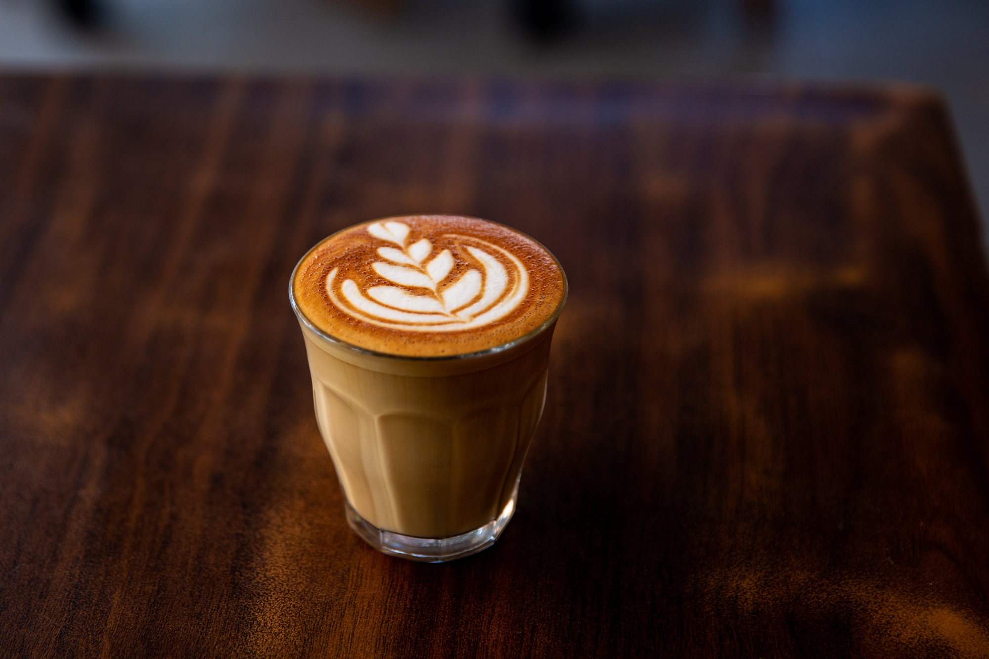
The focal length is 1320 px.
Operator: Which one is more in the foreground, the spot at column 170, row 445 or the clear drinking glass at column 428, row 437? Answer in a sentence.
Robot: Pretty sure it's the clear drinking glass at column 428, row 437.
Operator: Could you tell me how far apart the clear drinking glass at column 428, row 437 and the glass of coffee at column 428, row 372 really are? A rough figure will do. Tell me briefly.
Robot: Close to 1 inch.
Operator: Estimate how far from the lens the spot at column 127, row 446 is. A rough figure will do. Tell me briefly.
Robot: Somewhere near 19 inches.
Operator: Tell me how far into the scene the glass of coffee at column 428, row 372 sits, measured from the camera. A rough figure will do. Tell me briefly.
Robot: 15 inches.
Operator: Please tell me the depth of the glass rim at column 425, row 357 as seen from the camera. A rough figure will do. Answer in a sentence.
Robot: The depth is 15 inches.
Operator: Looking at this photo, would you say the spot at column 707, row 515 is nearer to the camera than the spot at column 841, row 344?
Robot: Yes
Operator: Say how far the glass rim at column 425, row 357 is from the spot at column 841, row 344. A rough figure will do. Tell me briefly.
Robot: approx 9 inches
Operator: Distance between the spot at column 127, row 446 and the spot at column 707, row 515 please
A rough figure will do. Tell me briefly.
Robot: Looks like 8 inches.
